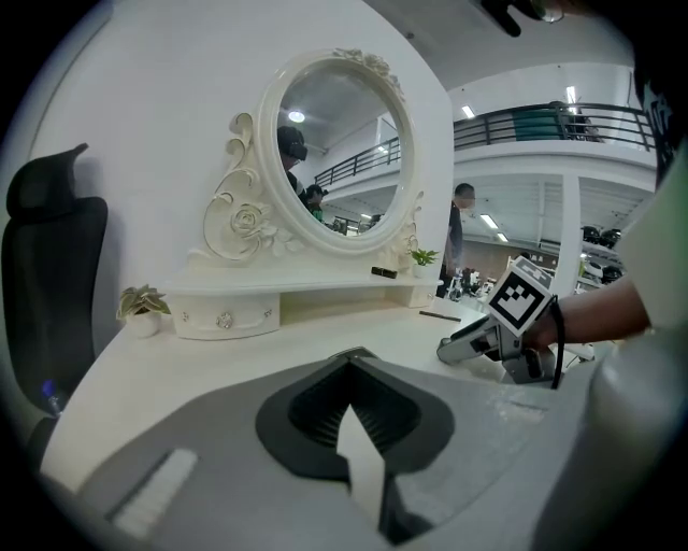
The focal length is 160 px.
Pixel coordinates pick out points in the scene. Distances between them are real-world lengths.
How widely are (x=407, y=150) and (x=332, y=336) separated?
2.162 feet

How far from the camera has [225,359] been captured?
175mm

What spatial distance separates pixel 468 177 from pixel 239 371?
3.249 meters

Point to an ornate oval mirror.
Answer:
[335,152]

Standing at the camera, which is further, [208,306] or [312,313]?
[312,313]

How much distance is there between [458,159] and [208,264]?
3311 mm

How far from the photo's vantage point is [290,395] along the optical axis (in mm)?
60

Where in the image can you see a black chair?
(48, 281)

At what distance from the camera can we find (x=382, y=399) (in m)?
0.071

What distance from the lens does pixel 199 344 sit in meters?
0.183

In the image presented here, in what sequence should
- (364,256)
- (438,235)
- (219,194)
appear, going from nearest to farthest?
(219,194) < (364,256) < (438,235)

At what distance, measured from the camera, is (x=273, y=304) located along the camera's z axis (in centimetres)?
25.3

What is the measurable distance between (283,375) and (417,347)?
0.276 meters

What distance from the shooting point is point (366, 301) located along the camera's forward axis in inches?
19.44

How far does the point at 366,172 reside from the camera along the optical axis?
3628 millimetres

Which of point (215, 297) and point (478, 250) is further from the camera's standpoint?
point (478, 250)

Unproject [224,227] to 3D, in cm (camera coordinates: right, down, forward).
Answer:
(-23.5, -9.6, 26.6)

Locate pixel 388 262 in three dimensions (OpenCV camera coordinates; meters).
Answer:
(0.149, -0.051, 0.541)

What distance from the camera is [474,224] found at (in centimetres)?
358.5
